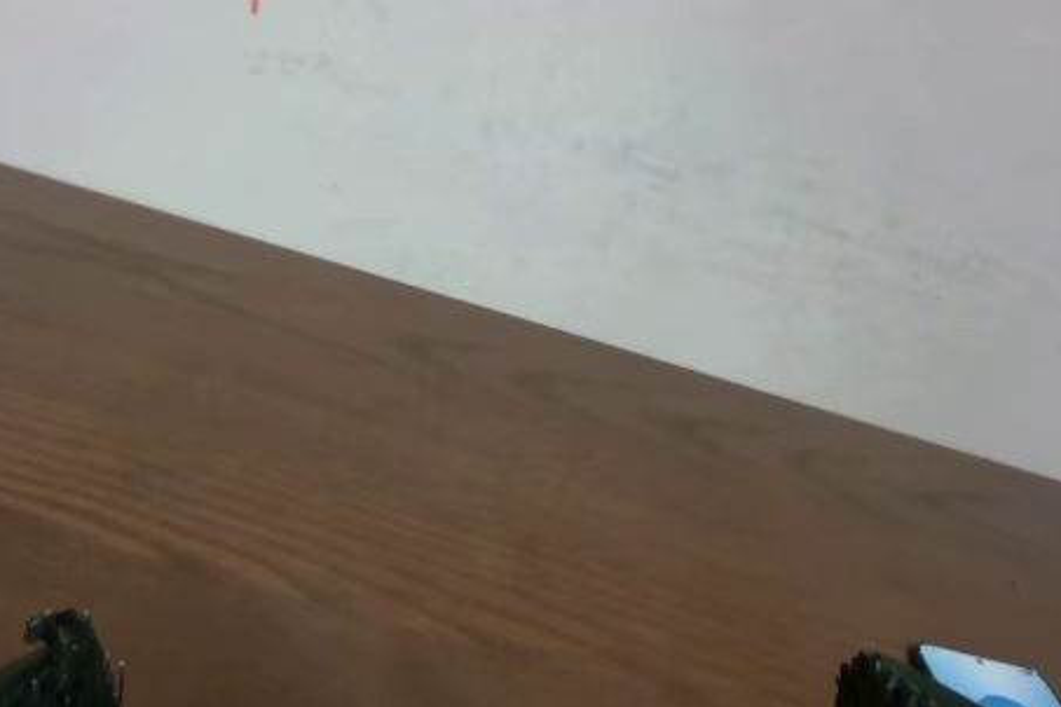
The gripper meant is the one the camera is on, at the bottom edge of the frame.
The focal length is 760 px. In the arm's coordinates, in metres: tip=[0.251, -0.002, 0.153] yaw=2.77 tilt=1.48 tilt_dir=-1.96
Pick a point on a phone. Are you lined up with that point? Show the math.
Phone: at (1001, 687)
Going straight down, the gripper lands: below the picture
Offset right in the picture ≈ 0.321 m
Offset up in the picture ≈ 0.193 m
Picture right, in the arm's axes = (cos(yaw), sin(yaw)) = (cos(2.77), sin(2.77)) = (-0.932, 0.363)
Picture up, in the arm's axes = (-sin(yaw), cos(yaw)) = (-0.363, -0.932)
Move = offset right * picture right + offset up * picture up = 0.321 * (-0.932, 0.363) + 0.193 * (-0.363, -0.932) = (-0.369, -0.063) m
Target = tip + move = (0.251, -0.002) + (-0.369, -0.063) = (-0.118, -0.065) m
Distance to move = sqrt((-0.369)^2 + (-0.063)^2) = 0.374 m
Lined up (within 0.02 m)? 0.374 >= 0.02, so no
